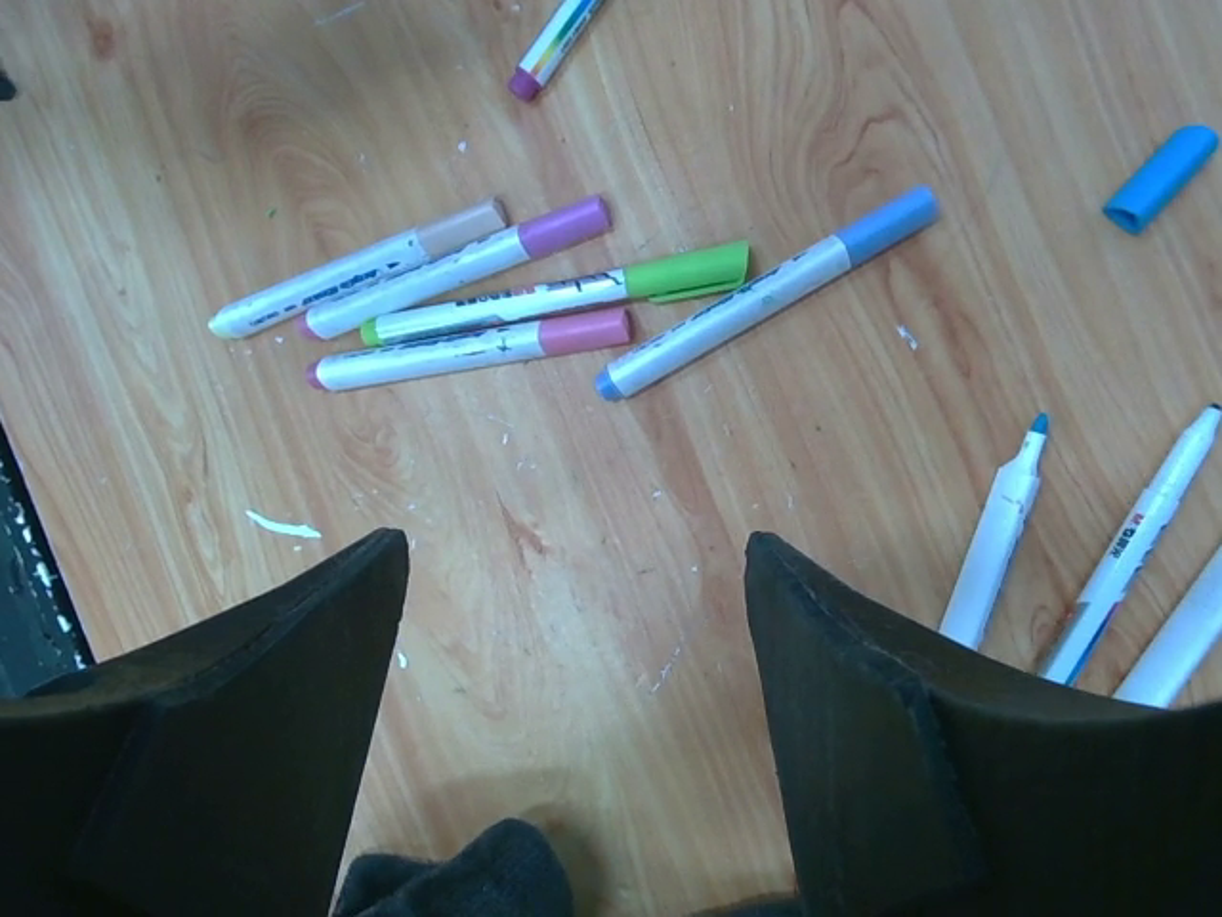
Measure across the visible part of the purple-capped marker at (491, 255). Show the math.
Real span ≈ 12.2 cm
Endpoints: (301, 328), (608, 211)
Span in pixels = √((608 - 301)² + (328 - 211)²) = 329 px
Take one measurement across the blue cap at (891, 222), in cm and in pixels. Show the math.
Real span ≈ 3.1 cm
Endpoints: (846, 249), (935, 198)
Span in pixels = √((935 - 846)² + (249 - 198)²) = 103 px
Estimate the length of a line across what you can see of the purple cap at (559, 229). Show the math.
Real span ≈ 3.2 cm
Endpoints: (521, 244), (608, 211)
Span in pixels = √((608 - 521)² + (244 - 211)²) = 93 px
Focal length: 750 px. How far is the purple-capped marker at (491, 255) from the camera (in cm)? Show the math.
Distance from the camera = focal length × real span / span in pixels = 750 × 12.2 / 329 = 27.8 cm
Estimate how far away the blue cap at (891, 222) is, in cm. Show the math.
Distance from the camera = focal length × real span / span in pixels = 750 × 3.1 / 103 = 22.6 cm
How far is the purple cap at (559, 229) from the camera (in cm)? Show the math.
Distance from the camera = focal length × real span / span in pixels = 750 × 3.2 / 93 = 25.8 cm
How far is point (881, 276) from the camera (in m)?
0.243
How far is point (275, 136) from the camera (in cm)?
28.3
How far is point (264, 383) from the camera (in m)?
0.292
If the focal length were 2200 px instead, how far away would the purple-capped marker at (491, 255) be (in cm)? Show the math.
Distance from the camera = focal length × real span / span in pixels = 2200 × 12.2 / 329 = 81.6 cm
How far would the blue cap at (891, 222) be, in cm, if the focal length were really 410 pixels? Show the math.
Distance from the camera = focal length × real span / span in pixels = 410 × 3.1 / 103 = 12.3 cm
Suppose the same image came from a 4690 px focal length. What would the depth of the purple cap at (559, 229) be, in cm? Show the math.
Distance from the camera = focal length × real span / span in pixels = 4690 × 3.2 / 93 = 161.4 cm
